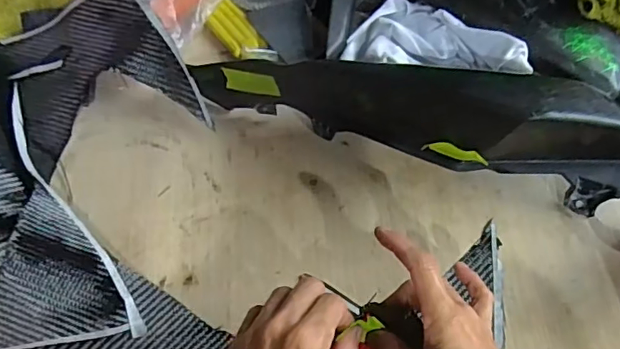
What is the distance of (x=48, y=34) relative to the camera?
0.593 meters

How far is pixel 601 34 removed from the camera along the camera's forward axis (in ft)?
1.751

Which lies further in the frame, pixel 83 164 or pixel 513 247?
pixel 83 164

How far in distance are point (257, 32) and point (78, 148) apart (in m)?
0.218

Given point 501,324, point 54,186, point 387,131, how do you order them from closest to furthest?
point 501,324 → point 387,131 → point 54,186

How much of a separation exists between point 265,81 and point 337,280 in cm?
20.0

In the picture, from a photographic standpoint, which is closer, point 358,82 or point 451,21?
point 358,82

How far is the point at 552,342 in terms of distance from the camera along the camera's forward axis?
1.361 feet

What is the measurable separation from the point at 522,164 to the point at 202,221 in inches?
11.89

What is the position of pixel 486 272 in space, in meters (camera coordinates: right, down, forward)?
(0.163, 0.090, 0.452)

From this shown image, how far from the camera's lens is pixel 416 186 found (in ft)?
1.647

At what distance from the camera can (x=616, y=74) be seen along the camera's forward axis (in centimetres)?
50.7

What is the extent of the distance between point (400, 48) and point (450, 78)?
0.471ft

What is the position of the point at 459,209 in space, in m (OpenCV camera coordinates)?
(0.146, 0.034, 0.485)

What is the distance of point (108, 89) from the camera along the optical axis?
0.574 meters

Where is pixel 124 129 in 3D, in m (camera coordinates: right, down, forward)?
(-0.180, -0.042, 0.564)

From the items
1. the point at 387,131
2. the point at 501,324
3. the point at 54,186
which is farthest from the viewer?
the point at 54,186

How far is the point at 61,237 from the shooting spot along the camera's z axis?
48.3 centimetres

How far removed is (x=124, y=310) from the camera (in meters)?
0.465

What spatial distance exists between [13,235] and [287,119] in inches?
10.12

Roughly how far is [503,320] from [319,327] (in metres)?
0.203

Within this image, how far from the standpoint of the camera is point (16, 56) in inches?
23.38

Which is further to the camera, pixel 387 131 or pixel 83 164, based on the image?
pixel 83 164
